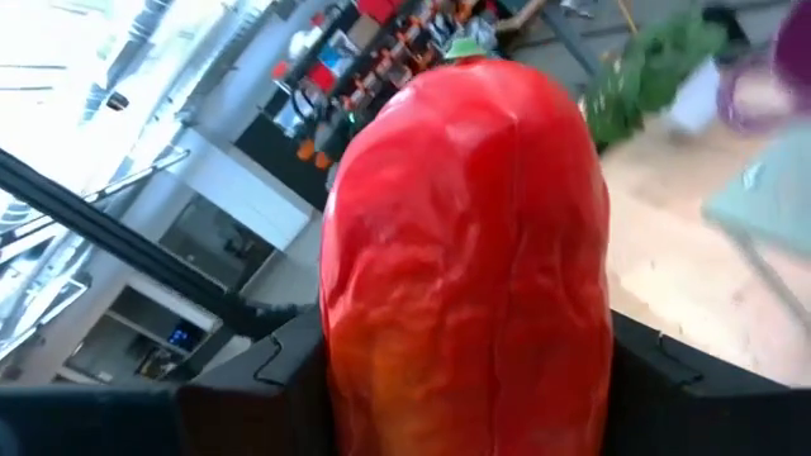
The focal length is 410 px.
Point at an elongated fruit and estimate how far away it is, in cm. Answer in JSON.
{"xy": [463, 253], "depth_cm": 6.2}
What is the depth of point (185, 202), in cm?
444.4
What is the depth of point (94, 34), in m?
3.222
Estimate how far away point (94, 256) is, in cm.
427.5
